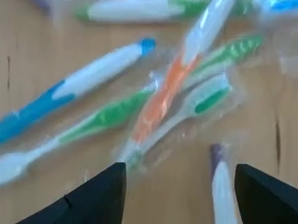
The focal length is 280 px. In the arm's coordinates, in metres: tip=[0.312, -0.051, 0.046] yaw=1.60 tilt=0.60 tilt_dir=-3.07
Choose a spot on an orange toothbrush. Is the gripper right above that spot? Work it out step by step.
Orange toothbrush: pixel (172, 90)
Spot straight below the gripper: (175, 183)
Error right in the image ≈ -0.001 m
Error up in the image ≈ 0.050 m
Image right, in the arm's axes = (cos(yaw), sin(yaw)) = (cos(1.60), sin(1.60)) = (-0.029, 1.000)
Image up, in the arm's axes = (-sin(yaw), cos(yaw)) = (-1.000, -0.029)
Move = error right × image right + error up × image up = -0.001 × (-0.029, 1.000) + 0.050 × (-1.000, -0.029) = (-0.050, -0.002) m
Target = tip + move = (0.312, -0.051) + (-0.050, -0.002) = (0.262, -0.053) m
Length of the move = √((-0.050)² + (-0.002)²) = 0.050 m
Lined up (within 0.02 m)? 0.050 ≥ 0.02, so no
